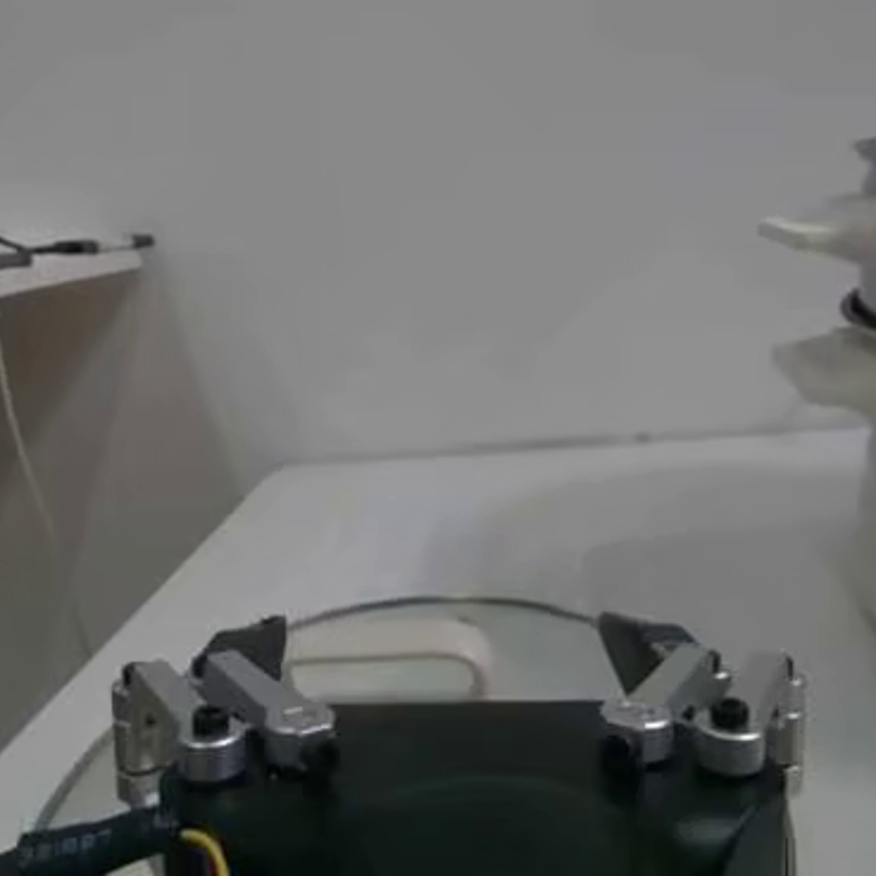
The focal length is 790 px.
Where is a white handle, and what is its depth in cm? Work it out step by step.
Position in the image: (839, 370)
Endpoints: (835, 406), (872, 345)
Size in the image = √((872 - 835)² + (406 - 345)²) = 71 px
True size ≈ 2.8 cm
Distance = focal length · true size / size in the image = 790 · 2.8 / 71 = 31.2 cm
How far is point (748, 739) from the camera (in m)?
0.148
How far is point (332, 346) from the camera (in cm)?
70.4
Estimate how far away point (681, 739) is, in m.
0.157
